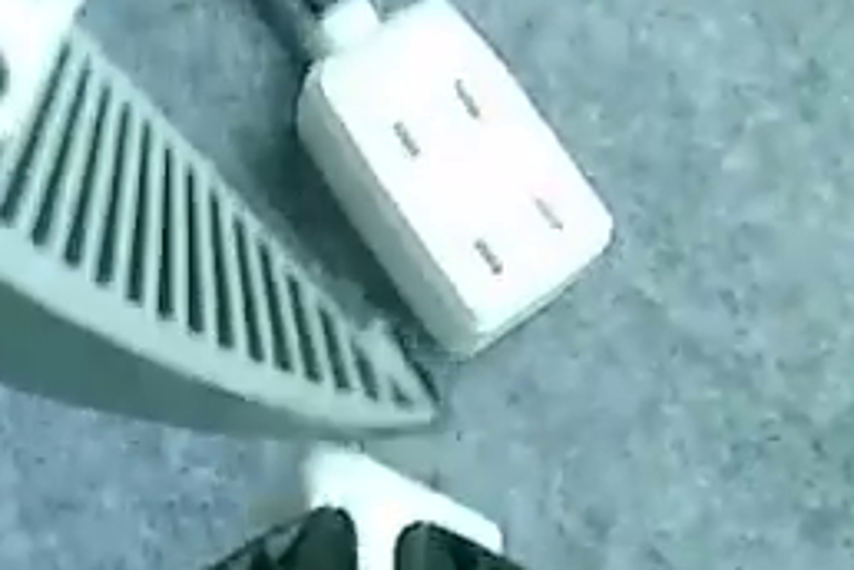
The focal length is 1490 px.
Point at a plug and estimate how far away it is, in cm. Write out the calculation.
Location: (445, 167)
Opposite edges: (335, 8), (544, 307)
Apparent size = sqrt((544 - 335)^2 + (307 - 8)^2) = 365 px
Real size ≈ 5.9 cm
Depth = focal length * real size / apparent size = 1490 * 5.9 / 365 = 24.1 cm
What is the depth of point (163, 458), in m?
0.226
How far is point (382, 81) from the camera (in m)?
0.231
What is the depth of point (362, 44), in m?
0.234
